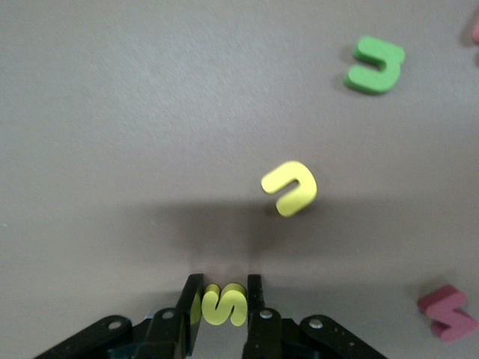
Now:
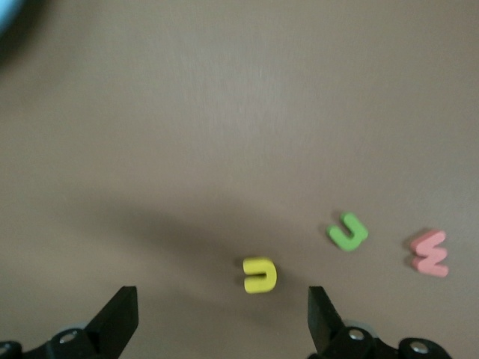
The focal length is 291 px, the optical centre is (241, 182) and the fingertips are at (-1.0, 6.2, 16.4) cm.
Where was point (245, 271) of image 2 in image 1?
[269, 191]
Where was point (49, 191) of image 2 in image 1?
out of view
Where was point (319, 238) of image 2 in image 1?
[341, 96]
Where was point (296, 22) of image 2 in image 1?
out of view
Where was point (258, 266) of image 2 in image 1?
[282, 177]
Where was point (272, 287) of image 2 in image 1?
[315, 191]
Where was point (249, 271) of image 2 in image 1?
[274, 188]
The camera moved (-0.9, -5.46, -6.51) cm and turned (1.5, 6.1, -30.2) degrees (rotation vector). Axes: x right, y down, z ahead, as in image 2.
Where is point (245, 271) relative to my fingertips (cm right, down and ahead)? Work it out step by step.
Same point in image 1: (269, 191)
Lens distortion: small
Without the rotation = (269, 191) rotated by (-1.5, -6.1, 30.2) degrees = (229, 203)
Parallax in y = 203 - 271 = -68 px
Pixels from centre = 203 - 182 = 21 px
Depth = (focal length · move down - pixels from centre · move ahead) / parallax = (291 · (-5.46) - 21 · (-6.51)) / (-68) = (-1588.86 - (-136.71)) / (-68) = -1452.15 / (-68) = 21.4 cm
Right of the camera = (x - centre x) · depth / focal length = (245 - 241) · 21.4 / 291 = 0.3 cm
Down from the camera = (y - centre y) · depth / focal length = (271 - 182) · 21.4 / 291 = 6.5 cm
Offset = (right, down, depth) - fingertips = (0.3, 6.5, 21.4) - (-1.0, 6.2, 16.4) = (1.3, 0.3, 5.0) cm
Between the fingers? no
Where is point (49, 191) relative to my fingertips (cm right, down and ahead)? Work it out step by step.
Same point in image 1: out of view, so can't triangulate
Depth ≈ 20.5 cm
Right of the camera ≈ -13.7 cm
Down from the camera ≈ 0.6 cm
Offset = (right, down, depth) - fingertips = (-13.7, 0.6, 20.5) - (-1.0, 6.2, 16.4) = (-12.7, -5.6, 4.1) cm
Between the fingers? no
